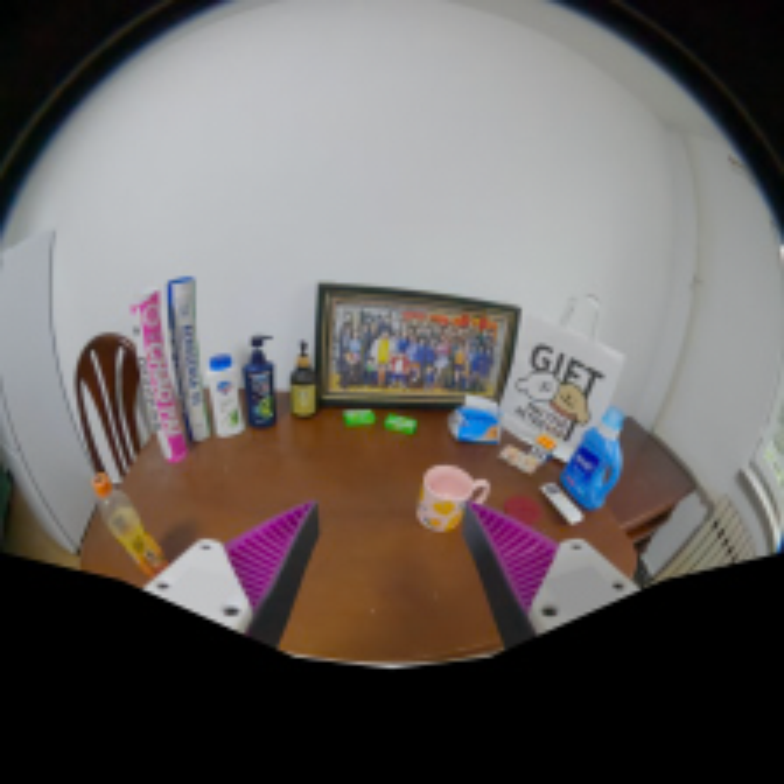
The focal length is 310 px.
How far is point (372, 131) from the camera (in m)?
0.623
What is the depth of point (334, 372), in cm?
87.6
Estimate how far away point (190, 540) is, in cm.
41.4
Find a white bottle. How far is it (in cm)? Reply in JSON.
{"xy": [222, 397], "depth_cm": 64.4}
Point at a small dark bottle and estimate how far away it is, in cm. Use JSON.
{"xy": [306, 383], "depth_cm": 77.2}
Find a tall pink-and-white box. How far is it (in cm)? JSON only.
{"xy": [159, 365], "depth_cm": 47.6}
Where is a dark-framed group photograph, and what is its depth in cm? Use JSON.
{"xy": [418, 348], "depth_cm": 89.4}
